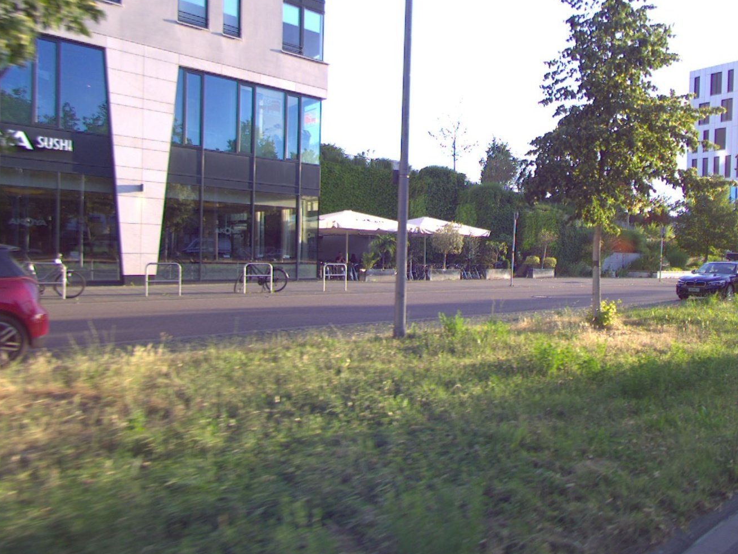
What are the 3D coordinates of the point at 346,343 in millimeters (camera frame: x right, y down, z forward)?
(-283, 841, 7432)

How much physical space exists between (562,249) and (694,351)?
99.1 feet

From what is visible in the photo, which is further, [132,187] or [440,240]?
[440,240]

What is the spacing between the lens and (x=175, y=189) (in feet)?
62.6

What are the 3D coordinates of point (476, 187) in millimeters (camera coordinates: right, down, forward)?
(7442, -5981, 37998)

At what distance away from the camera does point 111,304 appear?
13266 mm

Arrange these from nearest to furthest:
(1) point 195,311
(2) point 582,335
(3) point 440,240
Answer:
(2) point 582,335 → (1) point 195,311 → (3) point 440,240

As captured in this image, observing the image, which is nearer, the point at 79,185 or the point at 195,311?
the point at 195,311

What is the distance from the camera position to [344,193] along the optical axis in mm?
36276

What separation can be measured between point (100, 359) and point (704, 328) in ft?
31.8

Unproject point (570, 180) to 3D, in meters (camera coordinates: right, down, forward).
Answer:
(3.54, -1.62, 9.51)

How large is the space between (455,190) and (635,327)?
97.5ft

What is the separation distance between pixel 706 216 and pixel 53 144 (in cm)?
4369

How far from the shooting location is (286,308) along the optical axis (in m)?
13.3

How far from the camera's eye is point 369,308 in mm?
13862

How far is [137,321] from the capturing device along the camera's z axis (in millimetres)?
10799

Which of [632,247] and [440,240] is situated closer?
[440,240]

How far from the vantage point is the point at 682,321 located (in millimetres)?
10584

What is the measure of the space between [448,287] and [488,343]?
13.3 metres

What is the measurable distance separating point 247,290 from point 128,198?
15.2 feet

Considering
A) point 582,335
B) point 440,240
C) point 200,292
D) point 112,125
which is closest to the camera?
point 582,335

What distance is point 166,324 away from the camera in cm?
1037

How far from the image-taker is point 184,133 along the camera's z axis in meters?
18.7
